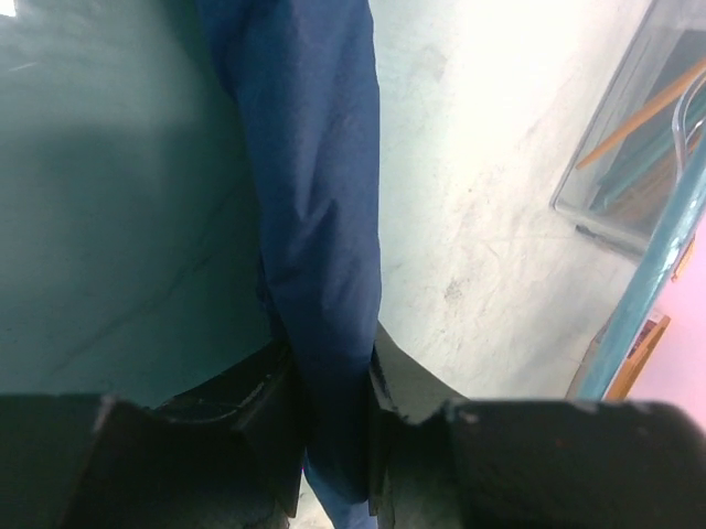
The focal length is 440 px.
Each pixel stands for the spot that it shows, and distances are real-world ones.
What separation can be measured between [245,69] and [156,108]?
21 mm

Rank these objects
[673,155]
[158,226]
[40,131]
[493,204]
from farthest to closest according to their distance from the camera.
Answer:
[673,155] → [493,204] → [158,226] → [40,131]

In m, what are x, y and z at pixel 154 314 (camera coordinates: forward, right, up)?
(0.109, -0.049, -0.011)

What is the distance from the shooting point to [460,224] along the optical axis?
0.658 feet

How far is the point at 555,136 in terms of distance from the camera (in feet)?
0.760

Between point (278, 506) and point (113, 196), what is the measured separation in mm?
71

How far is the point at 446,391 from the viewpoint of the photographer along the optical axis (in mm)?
80

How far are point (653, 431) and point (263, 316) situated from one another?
116 millimetres

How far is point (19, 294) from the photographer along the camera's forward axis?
0.085m

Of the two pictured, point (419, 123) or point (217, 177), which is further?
point (419, 123)

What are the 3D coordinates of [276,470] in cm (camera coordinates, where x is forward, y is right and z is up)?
(7.9, -1.4, -3.7)

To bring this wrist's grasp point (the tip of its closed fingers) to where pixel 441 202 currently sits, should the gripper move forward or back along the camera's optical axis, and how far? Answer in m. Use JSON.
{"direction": "forward", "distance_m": 0.031}

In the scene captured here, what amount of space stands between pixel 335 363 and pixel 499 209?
6.09 inches

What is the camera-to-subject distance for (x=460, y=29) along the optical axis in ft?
0.465

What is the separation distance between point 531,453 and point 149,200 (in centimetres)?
9.1

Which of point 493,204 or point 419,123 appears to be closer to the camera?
point 419,123

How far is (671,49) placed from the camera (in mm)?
289

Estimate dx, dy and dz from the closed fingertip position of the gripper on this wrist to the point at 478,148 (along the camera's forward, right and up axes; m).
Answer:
(0.033, 0.059, 0.068)

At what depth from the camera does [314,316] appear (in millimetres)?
96

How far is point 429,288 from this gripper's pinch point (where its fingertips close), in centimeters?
7.3

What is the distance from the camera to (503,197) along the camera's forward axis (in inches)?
8.69

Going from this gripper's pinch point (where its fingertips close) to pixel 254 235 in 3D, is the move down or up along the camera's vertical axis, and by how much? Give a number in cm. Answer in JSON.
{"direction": "up", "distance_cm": 2.7}

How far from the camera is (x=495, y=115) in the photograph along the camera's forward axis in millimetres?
181

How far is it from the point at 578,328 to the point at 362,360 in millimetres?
504

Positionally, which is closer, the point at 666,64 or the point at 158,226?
the point at 158,226

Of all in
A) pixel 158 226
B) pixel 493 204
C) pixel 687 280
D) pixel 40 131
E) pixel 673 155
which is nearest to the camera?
pixel 40 131

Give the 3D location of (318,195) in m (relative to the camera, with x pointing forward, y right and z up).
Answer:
(0.088, -0.007, 0.015)
